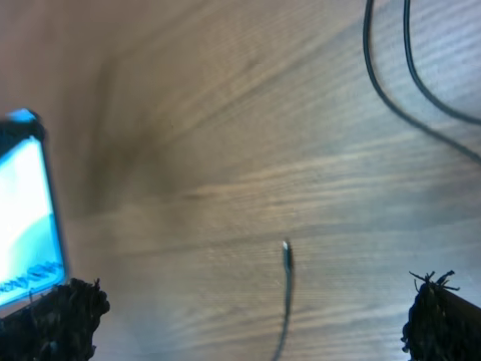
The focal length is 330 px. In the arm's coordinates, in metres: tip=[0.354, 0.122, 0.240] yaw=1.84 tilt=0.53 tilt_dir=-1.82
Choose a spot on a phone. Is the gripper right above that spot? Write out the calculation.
Phone: pixel (11, 225)
Spot straight below the gripper: (378, 175)
Error right in the image ≈ -0.256 m
Error up in the image ≈ -0.032 m
Image right, in the arm's axes = (cos(yaw), sin(yaw)) = (cos(1.84), sin(1.84)) = (-0.266, 0.964)
Image up, in the arm's axes = (-sin(yaw), cos(yaw)) = (-0.964, -0.266)
Move = error right * image right + error up * image up = -0.256 * (-0.266, 0.964) + (-0.032) * (-0.964, -0.266) = (0.099, -0.238) m
Goal = tip + move = (0.354, 0.122) + (0.099, -0.238) = (0.453, -0.116) m
Distance to move = sqrt(0.099^2 + (-0.238)^2) = 0.258 m
Lined up (within 0.02 m)? 0.258 >= 0.02, so no
